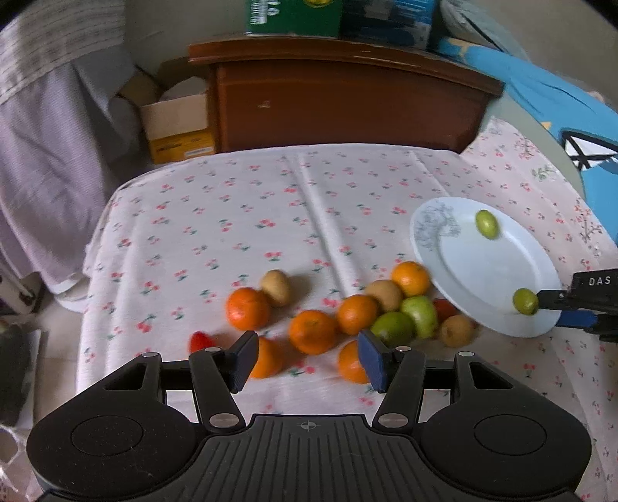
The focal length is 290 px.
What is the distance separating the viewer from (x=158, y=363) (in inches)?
3.31

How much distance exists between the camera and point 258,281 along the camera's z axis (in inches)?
9.71

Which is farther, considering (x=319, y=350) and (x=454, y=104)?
(x=454, y=104)

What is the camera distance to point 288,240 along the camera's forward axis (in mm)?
281

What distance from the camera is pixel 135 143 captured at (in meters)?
0.439

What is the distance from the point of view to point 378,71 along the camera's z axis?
1.075 feet

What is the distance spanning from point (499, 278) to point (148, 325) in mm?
342

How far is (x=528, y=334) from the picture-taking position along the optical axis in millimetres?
207

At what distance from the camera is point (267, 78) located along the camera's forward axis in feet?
1.040

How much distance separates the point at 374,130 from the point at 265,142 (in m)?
0.169

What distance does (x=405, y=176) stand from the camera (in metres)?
0.380

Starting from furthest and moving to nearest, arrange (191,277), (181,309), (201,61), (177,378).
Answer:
(201,61) > (191,277) > (181,309) > (177,378)

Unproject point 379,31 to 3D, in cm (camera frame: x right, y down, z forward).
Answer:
(14.7, -50.1, 44.6)

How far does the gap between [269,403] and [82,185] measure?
19.05 inches

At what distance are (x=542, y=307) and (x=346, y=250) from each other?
0.699 ft

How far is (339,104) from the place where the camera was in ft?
1.195

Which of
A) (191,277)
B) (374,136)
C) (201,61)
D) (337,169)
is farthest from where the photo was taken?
(374,136)

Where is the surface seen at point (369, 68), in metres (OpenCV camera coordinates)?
(0.082, -0.274, 0.324)

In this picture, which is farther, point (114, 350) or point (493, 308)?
point (493, 308)

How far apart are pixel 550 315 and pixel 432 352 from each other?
0.518 ft

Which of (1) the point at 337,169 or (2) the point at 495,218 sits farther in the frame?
(1) the point at 337,169

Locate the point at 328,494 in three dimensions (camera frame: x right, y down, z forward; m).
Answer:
(0.003, 0.040, 0.039)

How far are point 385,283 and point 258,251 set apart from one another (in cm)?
12.1
